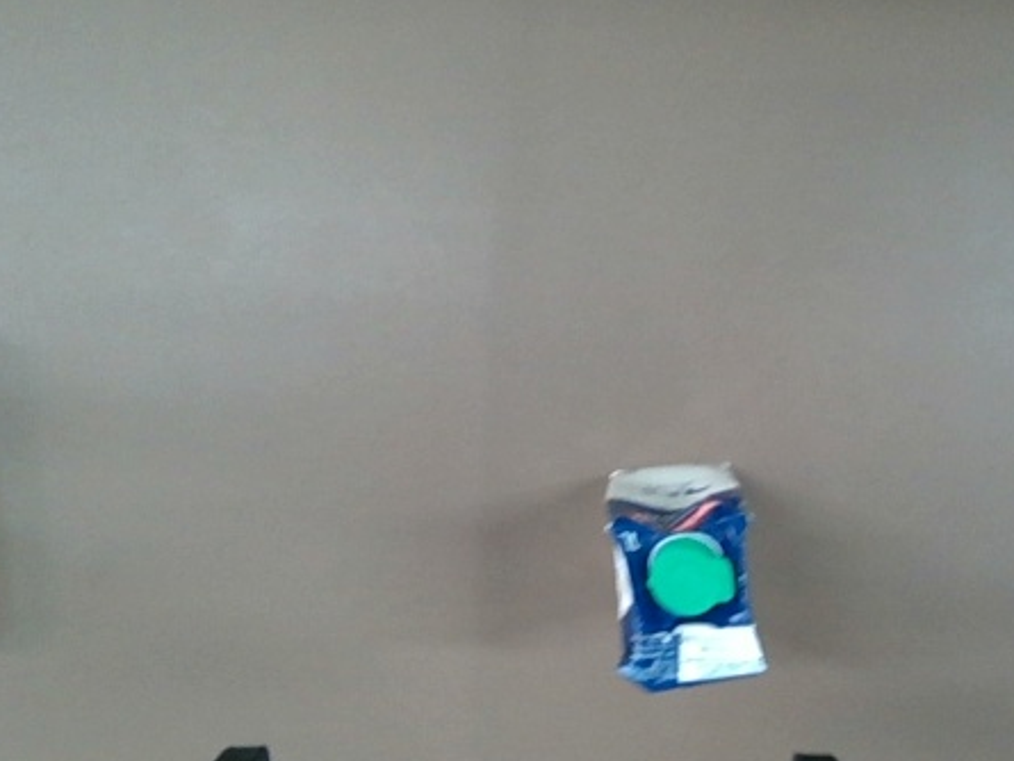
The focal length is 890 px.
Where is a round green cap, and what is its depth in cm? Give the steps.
Location: (691, 575)
Endpoints: (648, 575), (734, 575)
Apparent span = 734 − 648 = 86 px
Actual span ≈ 3.7 cm
Depth = focal length × actual span / apparent span = 890 × 3.7 / 86 = 38.3 cm
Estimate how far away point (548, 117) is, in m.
0.542
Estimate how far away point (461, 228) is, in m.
0.552
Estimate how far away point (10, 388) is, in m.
0.585
